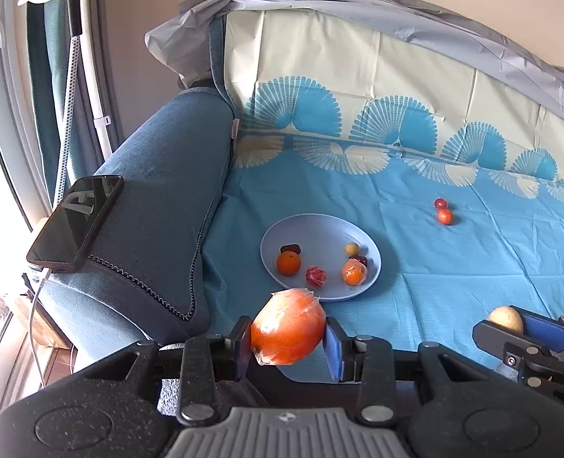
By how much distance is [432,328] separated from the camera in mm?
409

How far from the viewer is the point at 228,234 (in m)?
0.55

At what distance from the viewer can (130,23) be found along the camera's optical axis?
76.8 cm

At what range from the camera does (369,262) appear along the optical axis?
0.50 metres

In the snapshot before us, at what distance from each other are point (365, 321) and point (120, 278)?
1.085 ft

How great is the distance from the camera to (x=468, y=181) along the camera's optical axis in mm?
767

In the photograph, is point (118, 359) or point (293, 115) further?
point (293, 115)

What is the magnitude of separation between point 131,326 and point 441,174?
2.725 feet

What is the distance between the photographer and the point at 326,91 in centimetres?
75.2

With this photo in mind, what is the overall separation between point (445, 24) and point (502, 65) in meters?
0.22

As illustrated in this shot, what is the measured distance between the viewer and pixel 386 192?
69.3cm

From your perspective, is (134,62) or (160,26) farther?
(134,62)

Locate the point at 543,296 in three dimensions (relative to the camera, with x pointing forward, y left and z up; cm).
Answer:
(44.4, -53.7, -12.8)

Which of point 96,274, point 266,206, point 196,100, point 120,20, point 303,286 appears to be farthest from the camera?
point 120,20

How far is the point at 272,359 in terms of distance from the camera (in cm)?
13.2

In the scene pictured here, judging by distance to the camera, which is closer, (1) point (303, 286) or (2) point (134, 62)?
(1) point (303, 286)

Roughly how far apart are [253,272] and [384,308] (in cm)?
21.1

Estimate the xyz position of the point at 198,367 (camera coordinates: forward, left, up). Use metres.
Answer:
(0.078, 0.024, -0.039)

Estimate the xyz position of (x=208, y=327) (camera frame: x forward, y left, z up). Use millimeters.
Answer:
(368, 95, -124)

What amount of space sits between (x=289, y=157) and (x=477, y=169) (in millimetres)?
603

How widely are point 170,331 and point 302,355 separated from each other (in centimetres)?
23.2

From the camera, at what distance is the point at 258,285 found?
0.46 meters

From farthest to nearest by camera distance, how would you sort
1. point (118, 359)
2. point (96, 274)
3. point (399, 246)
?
point (399, 246), point (96, 274), point (118, 359)
